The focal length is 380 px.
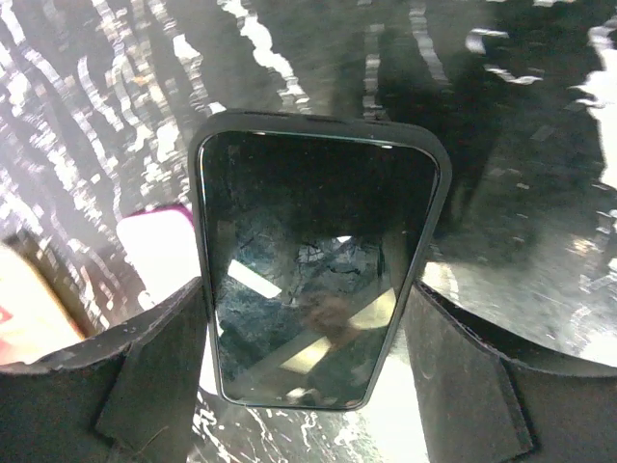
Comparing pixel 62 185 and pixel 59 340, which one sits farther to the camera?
pixel 59 340

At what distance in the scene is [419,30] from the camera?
12.0cm

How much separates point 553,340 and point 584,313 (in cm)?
1.7

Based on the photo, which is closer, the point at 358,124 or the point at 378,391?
the point at 358,124

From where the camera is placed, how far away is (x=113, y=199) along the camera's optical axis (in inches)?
9.62

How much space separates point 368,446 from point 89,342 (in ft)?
0.671

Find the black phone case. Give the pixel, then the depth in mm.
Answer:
(319, 241), 119 mm

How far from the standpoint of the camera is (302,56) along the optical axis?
14.2cm

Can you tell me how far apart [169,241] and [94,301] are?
15.8 cm

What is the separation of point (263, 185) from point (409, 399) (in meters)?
0.151

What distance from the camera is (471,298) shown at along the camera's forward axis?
0.155 meters

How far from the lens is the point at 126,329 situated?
0.303 ft

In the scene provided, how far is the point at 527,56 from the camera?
0.362 ft

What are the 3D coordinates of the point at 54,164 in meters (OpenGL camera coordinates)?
(-0.180, 0.049, -0.260)

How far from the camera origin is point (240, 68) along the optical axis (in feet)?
0.515

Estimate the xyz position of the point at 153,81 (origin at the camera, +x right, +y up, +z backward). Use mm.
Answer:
(-77, 75, -183)

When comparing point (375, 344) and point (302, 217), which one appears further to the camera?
point (375, 344)

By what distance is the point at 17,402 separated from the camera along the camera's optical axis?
5.0 centimetres
